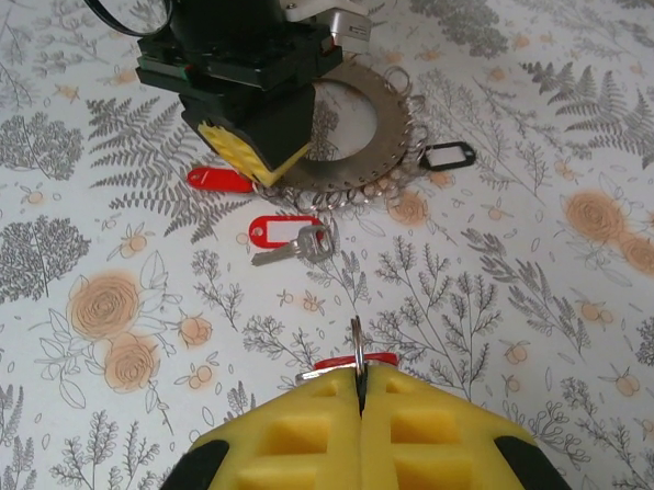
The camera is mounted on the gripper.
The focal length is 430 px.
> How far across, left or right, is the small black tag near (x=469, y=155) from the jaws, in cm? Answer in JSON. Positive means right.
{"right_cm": 9.0}
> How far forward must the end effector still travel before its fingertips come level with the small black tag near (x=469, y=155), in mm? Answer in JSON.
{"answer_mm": 256}
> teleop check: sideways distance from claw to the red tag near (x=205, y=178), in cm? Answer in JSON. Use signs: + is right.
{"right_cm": -10.1}
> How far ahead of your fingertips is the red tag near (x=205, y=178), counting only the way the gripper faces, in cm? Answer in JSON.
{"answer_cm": 21.0}
